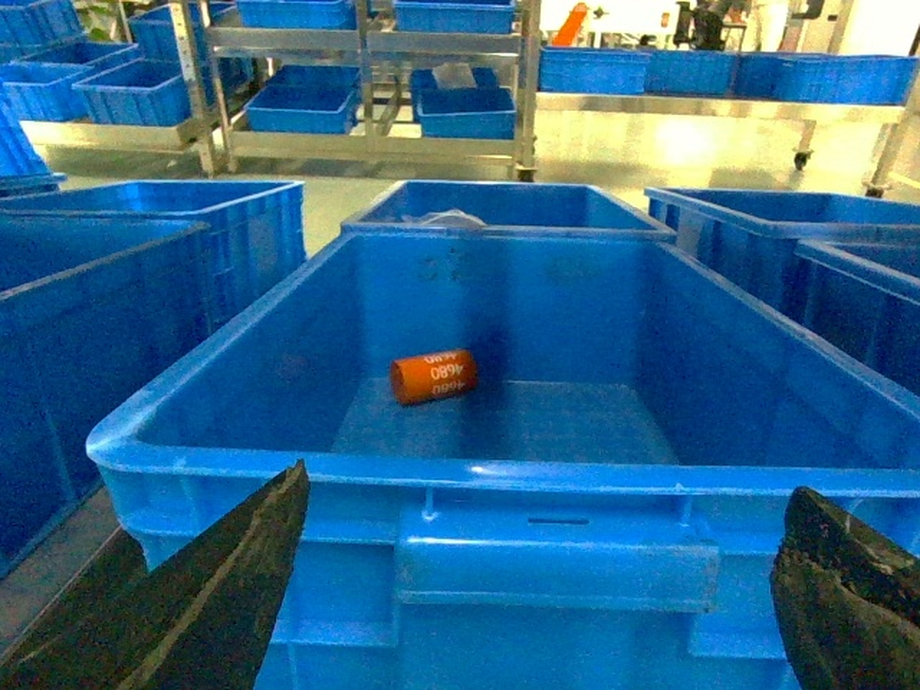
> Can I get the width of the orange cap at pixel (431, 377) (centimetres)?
Best guess: 4.6 cm.
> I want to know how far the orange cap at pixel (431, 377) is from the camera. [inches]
I'd say 22.3 in.
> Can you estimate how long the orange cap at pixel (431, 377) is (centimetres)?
Roughly 8.6 cm at its longest.
